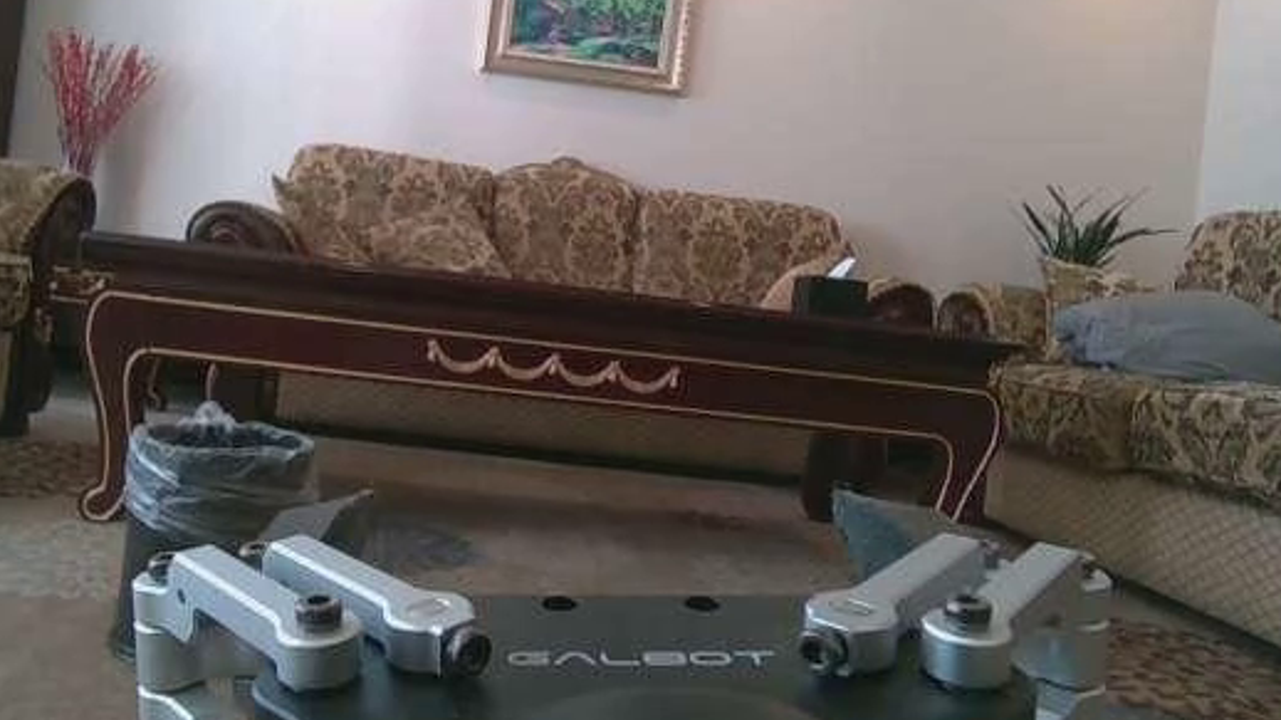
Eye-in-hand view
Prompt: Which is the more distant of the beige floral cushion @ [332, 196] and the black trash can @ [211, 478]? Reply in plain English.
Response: The beige floral cushion.

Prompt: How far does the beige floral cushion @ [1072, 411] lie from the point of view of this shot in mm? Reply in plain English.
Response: Looks like 2135 millimetres.

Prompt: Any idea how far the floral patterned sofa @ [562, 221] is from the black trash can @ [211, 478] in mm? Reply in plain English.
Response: ~2494 millimetres

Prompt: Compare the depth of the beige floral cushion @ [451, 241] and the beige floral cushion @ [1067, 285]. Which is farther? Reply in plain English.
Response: The beige floral cushion @ [451, 241] is further away.

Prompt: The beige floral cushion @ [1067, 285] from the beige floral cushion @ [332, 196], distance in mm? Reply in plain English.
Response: Close to 2371 millimetres.

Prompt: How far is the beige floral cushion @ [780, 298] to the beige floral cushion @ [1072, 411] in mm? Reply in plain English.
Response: Straight line: 1098 millimetres.

